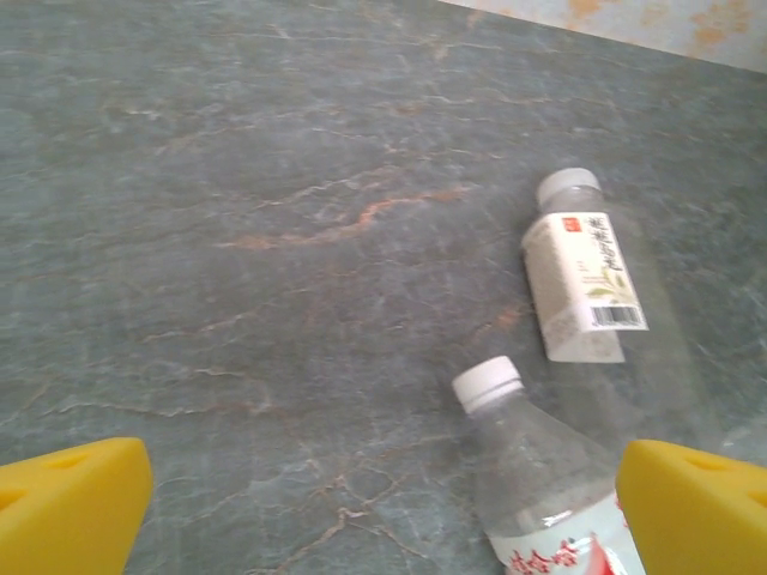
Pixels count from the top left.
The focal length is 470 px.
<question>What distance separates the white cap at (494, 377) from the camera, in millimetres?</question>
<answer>Roughly 227 millimetres.</answer>
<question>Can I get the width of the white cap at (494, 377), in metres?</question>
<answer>Roughly 0.018 metres.</answer>
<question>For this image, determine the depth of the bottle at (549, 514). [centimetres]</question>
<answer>Roughly 19.1 centimetres.</answer>
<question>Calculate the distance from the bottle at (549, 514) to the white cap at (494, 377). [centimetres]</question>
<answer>Roughly 6.3 centimetres.</answer>
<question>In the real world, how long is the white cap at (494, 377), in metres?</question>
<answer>Roughly 0.031 metres.</answer>
